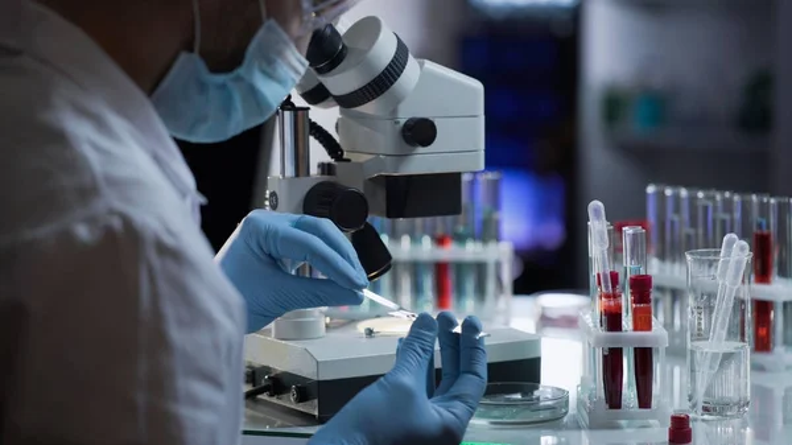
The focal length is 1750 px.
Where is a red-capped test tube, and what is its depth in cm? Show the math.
Location: (762, 272)
Edge pixels: (762, 196), (763, 351)
Span in the image = √((763 - 762)² + (351 - 196)²) = 155 px
Actual span ≈ 15.2 cm
Distance = focal length × actual span / span in the image = 1750 × 15.2 / 155 = 171.6 cm
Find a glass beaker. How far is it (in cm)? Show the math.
Location: (721, 357)
Edge pixels: (712, 250), (722, 416)
Span in the image = √((722 - 712)² + (416 - 250)²) = 166 px
Actual span ≈ 14.4 cm
Distance = focal length × actual span / span in the image = 1750 × 14.4 / 166 = 151.8 cm
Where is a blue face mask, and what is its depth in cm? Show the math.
Location: (230, 91)
Edge pixels: (164, 120), (301, 54)
Span in the image = √((301 - 164)² + (120 - 54)²) = 152 px
Actual span ≈ 11.3 cm
Distance = focal length × actual span / span in the image = 1750 × 11.3 / 152 = 130.1 cm
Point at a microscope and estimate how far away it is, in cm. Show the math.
Location: (361, 182)
Edge pixels: (325, 420), (392, 32)
Span in the image = √((392 - 325)² + (420 - 32)²) = 394 px
Actual span ≈ 35.9 cm
Distance = focal length × actual span / span in the image = 1750 × 35.9 / 394 = 159.5 cm
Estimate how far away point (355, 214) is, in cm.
157.8
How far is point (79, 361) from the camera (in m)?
1.129
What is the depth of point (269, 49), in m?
1.295
